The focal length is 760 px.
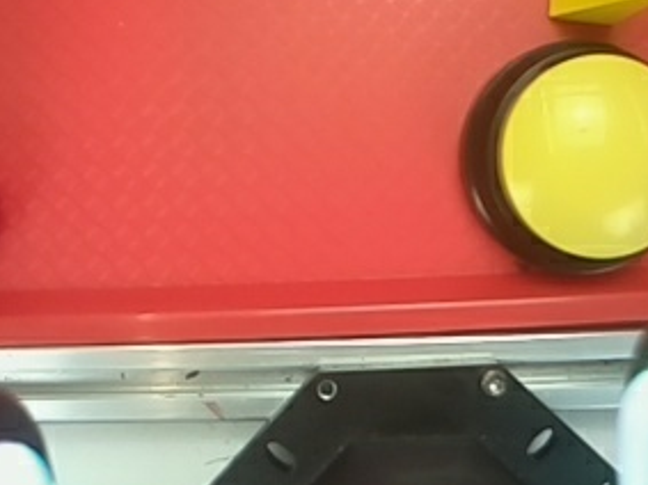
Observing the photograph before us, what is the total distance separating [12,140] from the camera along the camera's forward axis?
0.29m

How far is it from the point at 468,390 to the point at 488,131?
0.306 feet

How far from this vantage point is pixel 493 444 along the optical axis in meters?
0.28

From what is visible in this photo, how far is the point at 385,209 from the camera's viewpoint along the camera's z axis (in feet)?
0.95

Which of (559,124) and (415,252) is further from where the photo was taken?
(415,252)

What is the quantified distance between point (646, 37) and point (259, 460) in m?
0.22

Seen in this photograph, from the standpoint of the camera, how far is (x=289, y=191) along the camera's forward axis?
28.8 cm

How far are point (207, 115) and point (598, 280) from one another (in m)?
0.16

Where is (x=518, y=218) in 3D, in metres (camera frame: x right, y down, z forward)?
(0.068, -0.008, 0.262)

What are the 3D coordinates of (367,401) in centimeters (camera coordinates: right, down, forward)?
(1.5, 5.7, 27.7)

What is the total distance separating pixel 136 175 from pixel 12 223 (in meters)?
0.05

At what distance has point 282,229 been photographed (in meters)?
0.29

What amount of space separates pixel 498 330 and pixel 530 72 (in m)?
0.10

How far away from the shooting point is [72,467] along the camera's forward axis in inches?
11.58

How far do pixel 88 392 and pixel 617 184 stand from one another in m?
0.21

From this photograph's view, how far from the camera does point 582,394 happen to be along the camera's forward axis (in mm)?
289

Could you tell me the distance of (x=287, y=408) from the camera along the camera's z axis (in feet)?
0.92

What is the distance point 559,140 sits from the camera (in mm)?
255

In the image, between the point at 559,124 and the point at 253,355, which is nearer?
the point at 559,124

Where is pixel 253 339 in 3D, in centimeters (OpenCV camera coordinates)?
(-2.7, 3.6, 28.7)
